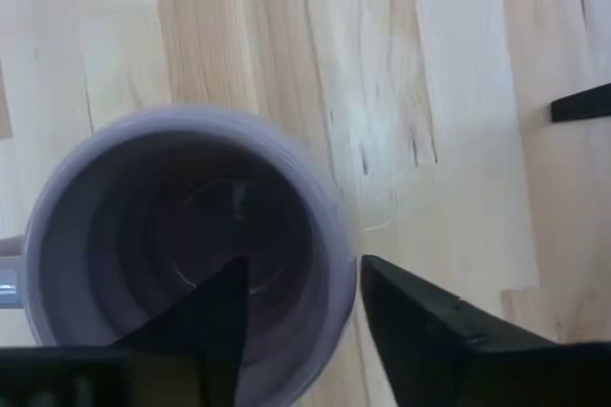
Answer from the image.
In which lateral direction, left or right, does the mug @ (189, 190) sit relative to the gripper? Answer in JSON.

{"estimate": "left"}

How far must you still advance to be level with the mug @ (189, 190) (millimetres)? Answer in JSON.

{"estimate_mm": 54}

